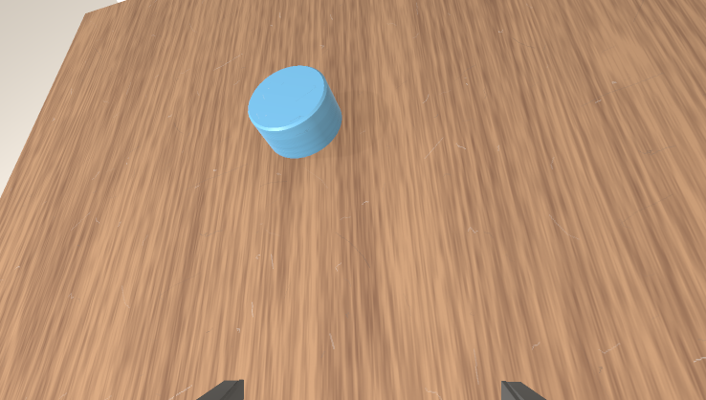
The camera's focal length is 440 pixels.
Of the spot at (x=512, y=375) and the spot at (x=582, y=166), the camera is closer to the spot at (x=512, y=375).
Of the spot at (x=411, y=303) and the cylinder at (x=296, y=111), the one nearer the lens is the spot at (x=411, y=303).
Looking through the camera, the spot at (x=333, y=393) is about 18.8 cm away.
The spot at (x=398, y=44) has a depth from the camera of 28.7 cm.
